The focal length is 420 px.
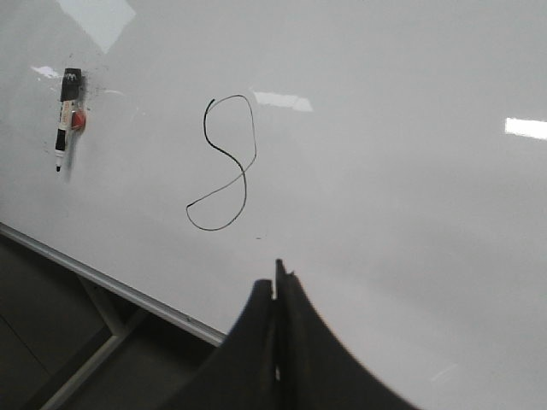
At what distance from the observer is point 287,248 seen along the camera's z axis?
0.42 m

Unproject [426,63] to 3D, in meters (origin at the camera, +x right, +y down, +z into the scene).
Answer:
(0.123, -0.105, 0.337)

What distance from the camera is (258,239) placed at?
1.446ft

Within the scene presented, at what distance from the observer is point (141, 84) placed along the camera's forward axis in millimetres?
510

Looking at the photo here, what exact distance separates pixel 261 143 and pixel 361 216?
128mm

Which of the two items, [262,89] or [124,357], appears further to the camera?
[124,357]

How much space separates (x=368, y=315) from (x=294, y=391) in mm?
327

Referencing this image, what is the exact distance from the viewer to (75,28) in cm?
56.1

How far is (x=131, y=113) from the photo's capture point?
52.5cm

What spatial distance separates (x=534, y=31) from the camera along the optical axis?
297 millimetres

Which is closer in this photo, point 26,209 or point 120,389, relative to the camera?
point 26,209

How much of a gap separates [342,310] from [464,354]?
106 mm

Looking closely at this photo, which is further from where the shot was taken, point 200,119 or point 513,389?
point 200,119

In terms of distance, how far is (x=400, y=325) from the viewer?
0.36 meters

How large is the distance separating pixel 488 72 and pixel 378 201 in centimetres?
12.9

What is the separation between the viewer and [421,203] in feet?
1.14

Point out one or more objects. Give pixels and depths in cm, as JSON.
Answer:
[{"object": "black marker", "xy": [65, 107], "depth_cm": 56.4}, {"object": "board", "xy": [410, 171], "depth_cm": 34.9}]

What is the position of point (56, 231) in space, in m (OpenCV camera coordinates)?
(-0.325, 0.056, 0.644)
